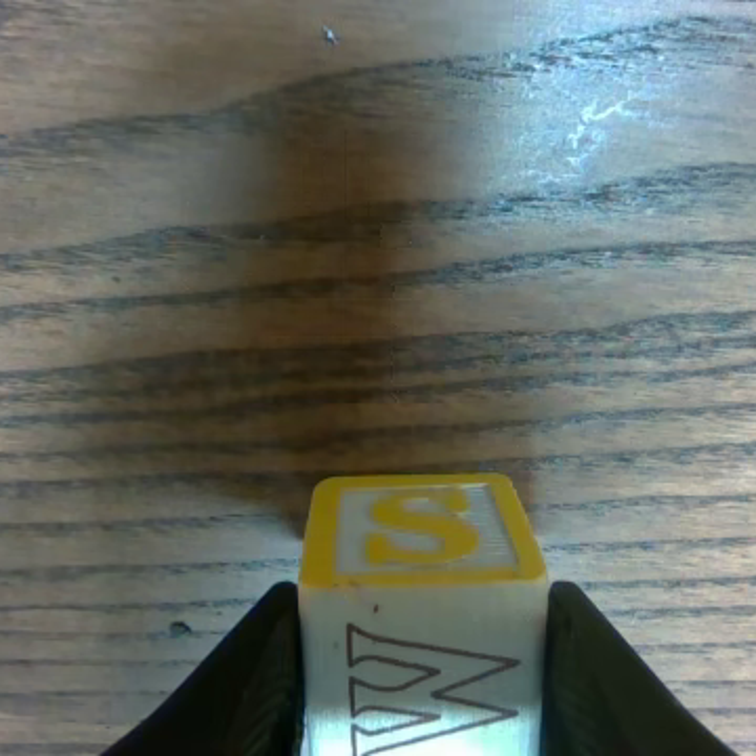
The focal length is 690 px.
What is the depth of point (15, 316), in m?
0.097
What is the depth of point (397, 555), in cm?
8.5
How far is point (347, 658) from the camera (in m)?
0.080
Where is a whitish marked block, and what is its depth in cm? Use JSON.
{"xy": [423, 574], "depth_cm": 8.1}
